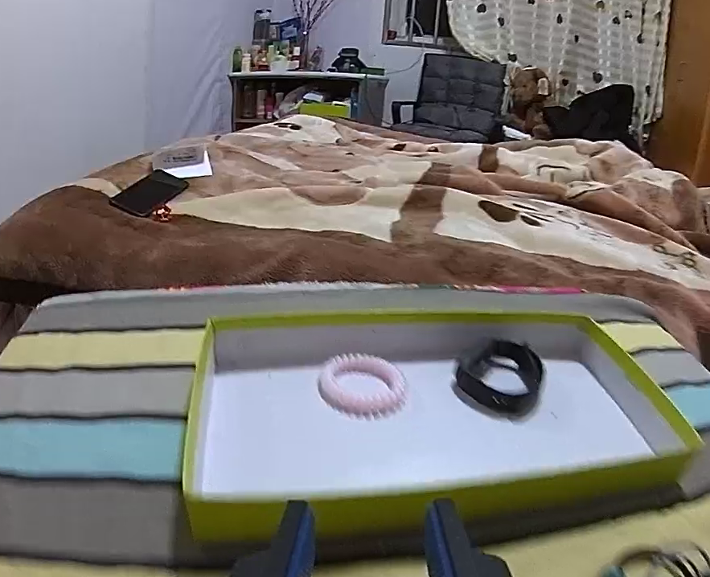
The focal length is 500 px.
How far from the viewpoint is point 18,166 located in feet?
4.258

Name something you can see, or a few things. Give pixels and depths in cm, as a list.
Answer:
- black phone (148, 191): 82.0 cm
- brown teddy bear (528, 94): 226.6 cm
- black chair (454, 96): 241.9 cm
- striped cloth (52, 445): 23.4 cm

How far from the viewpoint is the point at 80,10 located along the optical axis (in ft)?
4.414

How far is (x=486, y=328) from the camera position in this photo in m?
0.341

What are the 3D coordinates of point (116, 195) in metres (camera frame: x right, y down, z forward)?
(-0.406, -0.176, 0.779)

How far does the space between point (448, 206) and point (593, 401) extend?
63.3cm

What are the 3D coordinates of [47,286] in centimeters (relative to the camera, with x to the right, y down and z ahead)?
(-44.7, -2.3, 62.4)

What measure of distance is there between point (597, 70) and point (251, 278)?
2.468 meters

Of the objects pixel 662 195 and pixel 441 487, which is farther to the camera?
pixel 662 195

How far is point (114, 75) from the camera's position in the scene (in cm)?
162.3

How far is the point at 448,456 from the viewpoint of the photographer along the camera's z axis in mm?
251

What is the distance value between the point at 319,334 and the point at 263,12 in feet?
9.009

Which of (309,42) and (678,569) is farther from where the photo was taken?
(309,42)

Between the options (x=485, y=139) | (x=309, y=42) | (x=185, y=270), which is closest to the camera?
(x=185, y=270)

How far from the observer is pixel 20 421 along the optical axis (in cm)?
24.7

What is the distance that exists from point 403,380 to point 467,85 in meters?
2.429

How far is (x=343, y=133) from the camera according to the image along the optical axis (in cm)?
154.3

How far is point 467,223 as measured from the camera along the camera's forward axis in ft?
2.771
